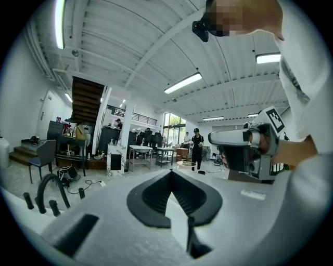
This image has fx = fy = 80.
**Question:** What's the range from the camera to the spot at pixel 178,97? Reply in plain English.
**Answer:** Approximately 3.06 m.

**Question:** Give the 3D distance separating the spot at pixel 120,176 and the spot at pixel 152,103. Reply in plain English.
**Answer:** Estimated: 2.90 m.

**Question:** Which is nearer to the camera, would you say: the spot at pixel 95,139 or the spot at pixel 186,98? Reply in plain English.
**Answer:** Closer: the spot at pixel 95,139

